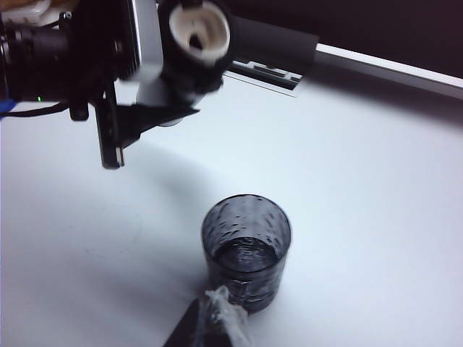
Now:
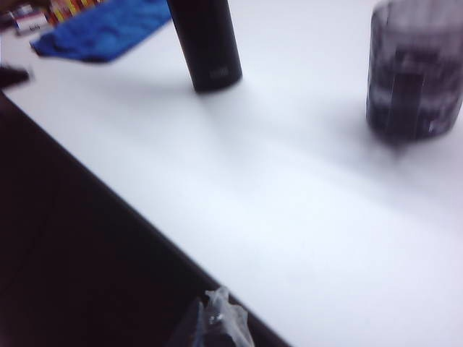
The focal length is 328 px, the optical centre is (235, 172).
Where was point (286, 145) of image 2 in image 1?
[143, 322]
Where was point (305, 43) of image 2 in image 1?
[169, 163]
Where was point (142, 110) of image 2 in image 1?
out of view
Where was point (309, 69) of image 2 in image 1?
[171, 204]
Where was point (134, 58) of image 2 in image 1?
out of view
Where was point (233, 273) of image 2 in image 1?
out of view
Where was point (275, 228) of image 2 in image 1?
out of view
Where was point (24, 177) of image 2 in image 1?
out of view
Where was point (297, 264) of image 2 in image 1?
out of view
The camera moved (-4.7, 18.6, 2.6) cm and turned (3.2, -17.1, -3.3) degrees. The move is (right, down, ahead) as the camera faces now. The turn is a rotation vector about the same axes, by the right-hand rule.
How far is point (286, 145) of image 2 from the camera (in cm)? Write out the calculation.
Same point in image 1: (143, 322)
Lens distortion: small
Without the rotation = (143, 322) rotated by (-3.2, 17.1, 3.3) degrees = (233, 335)
Disparity in y = 335 - 145 = 190 px
Pixels from centre = 335 - 172 = 163 px
Depth = (focal length · move down - pixels from centre · move ahead) / disparity = (328 · 18.6 - 163 · 2.6) / 190 = (6100.8 - 423.8) / 190 = 5677 / 190 = 29.9 cm
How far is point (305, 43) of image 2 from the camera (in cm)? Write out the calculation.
Same point in image 1: (169, 163)
Lens distortion: small
Without the rotation = (169, 163) rotated by (-3.2, 17.1, 3.3) degrees = (268, 181)
Disparity in y = 181 - 43 = 138 px
Pixels from centre = 181 - 172 = 9 px
Depth = (focal length · move down - pixels from centre · move ahead) / disparity = (328 · 18.6 - 9 · 2.6) / 138 = (6100.8 - 23.4) / 138 = 6077.4 / 138 = 44.0 cm
